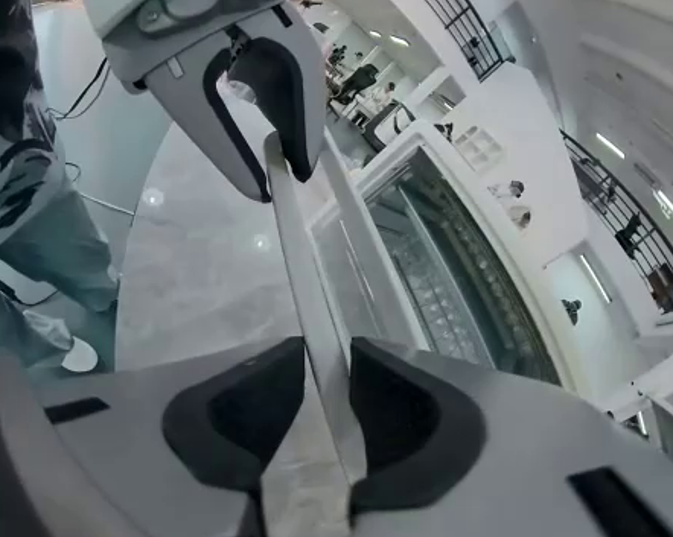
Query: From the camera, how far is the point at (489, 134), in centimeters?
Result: Depth: 347cm.
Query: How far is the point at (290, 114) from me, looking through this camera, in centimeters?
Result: It's roughly 13cm from the lens.
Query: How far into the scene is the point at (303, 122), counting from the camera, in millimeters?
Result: About 124mm.
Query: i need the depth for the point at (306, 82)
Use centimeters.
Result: I'd estimate 11cm.
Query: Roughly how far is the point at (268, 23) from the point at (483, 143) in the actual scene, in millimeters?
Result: Roughly 5001mm in a straight line.
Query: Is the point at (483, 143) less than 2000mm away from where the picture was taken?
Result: no
